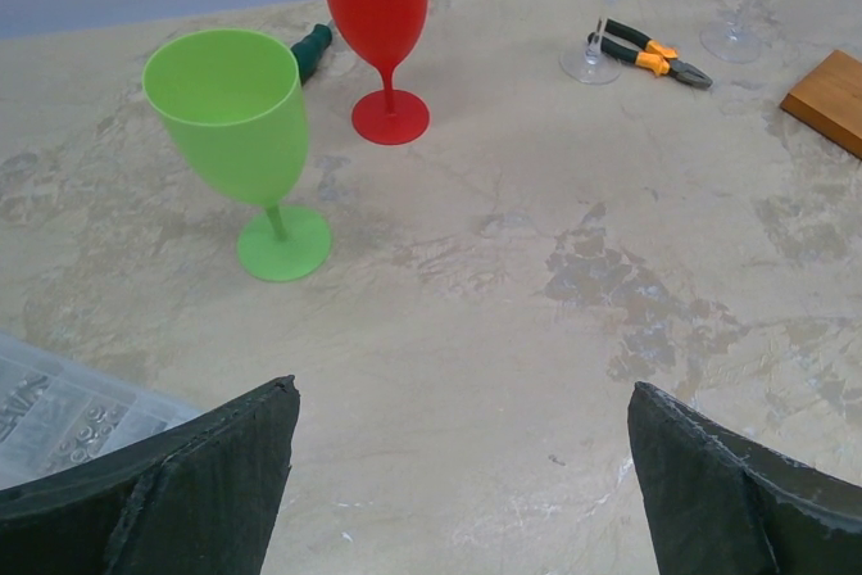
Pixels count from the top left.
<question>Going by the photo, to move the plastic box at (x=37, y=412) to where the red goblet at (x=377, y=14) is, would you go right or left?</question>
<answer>right</answer>
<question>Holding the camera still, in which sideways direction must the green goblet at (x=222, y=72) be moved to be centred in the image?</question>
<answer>right</answer>
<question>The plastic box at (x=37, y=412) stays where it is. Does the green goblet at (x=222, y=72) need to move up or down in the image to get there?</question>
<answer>down</answer>
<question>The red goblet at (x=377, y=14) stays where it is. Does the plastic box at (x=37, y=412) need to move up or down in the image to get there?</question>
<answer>up</answer>
